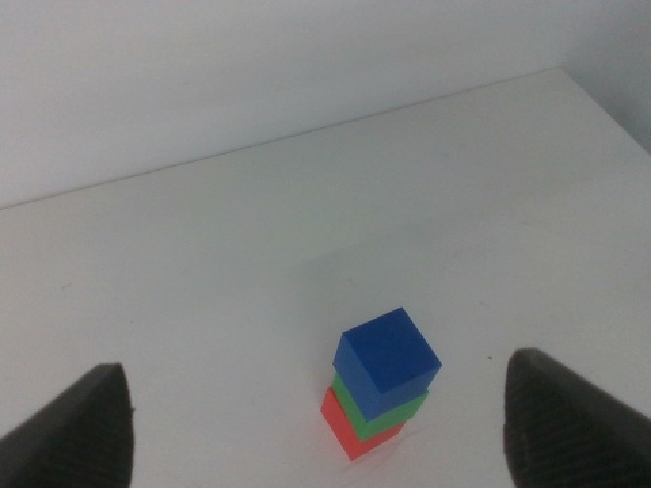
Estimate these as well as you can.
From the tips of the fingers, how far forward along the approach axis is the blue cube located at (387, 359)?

Approx. 10.2 inches.

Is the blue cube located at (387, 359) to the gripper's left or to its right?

Easy: right.

